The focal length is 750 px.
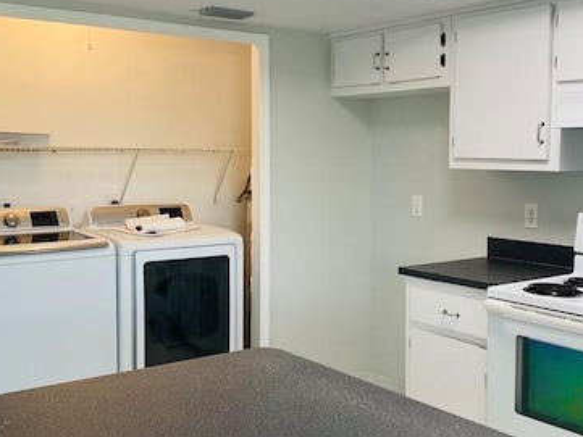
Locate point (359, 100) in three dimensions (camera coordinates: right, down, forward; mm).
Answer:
(379, -657, 4124)

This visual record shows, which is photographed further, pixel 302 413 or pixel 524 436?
pixel 524 436

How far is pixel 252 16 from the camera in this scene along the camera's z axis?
3456 millimetres

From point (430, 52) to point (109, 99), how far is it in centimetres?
191

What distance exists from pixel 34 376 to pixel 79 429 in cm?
210

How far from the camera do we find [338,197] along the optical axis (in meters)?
4.10

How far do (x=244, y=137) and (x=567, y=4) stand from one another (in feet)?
8.20

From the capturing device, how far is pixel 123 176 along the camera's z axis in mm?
4369

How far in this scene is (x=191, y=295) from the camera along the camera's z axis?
12.4 feet

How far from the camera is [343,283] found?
13.7 ft

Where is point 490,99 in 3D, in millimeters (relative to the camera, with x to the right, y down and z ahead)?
(836, -503, 3074)

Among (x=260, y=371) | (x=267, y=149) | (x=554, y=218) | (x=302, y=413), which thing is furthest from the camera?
(x=267, y=149)

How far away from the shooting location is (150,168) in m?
4.46

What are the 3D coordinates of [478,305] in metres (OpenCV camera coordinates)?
(0.75, 0.35, 2.93)

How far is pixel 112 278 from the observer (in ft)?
11.6

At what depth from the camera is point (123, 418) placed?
4.73ft

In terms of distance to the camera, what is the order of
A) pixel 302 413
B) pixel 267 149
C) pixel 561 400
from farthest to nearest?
pixel 267 149 > pixel 561 400 > pixel 302 413

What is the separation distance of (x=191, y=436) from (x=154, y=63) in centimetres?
342

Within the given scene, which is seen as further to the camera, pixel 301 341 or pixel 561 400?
pixel 301 341

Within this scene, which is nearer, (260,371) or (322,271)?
(260,371)

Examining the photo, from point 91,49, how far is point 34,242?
1.29 m

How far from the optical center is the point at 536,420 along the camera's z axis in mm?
2604

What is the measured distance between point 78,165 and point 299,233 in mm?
1287
